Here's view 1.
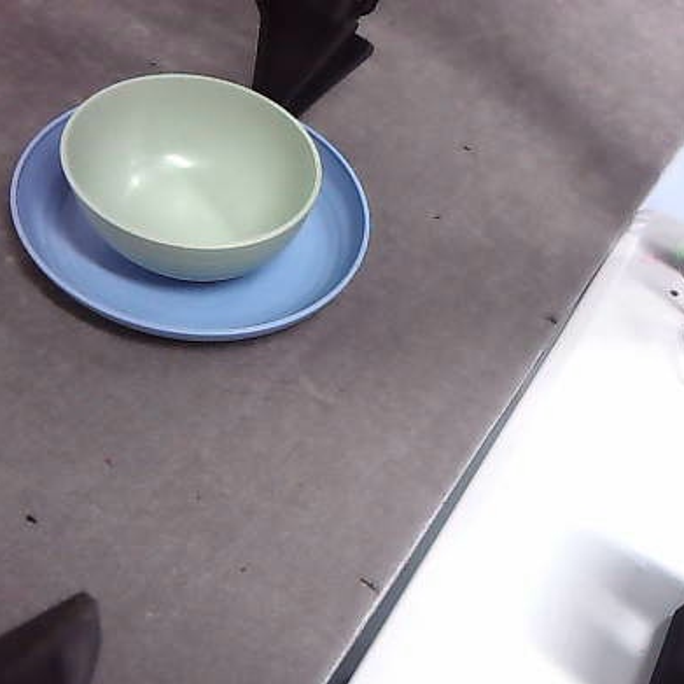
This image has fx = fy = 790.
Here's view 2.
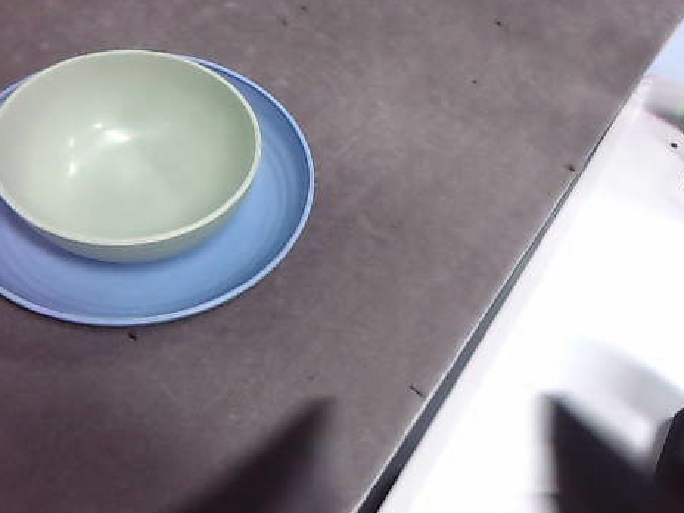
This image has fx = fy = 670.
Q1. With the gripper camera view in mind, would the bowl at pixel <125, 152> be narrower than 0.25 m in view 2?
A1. yes

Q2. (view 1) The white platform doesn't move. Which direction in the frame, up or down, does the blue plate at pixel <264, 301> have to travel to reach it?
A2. down

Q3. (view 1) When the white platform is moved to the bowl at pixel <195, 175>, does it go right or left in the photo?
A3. left

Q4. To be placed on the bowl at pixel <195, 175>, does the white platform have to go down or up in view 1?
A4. up

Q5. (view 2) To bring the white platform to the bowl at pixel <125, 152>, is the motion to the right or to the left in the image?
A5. left

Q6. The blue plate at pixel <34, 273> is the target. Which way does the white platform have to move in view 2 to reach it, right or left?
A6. left

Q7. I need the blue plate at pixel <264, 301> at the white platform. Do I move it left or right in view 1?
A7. right

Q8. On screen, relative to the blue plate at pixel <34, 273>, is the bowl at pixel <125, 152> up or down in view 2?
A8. up

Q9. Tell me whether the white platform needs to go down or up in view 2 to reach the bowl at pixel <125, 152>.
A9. up

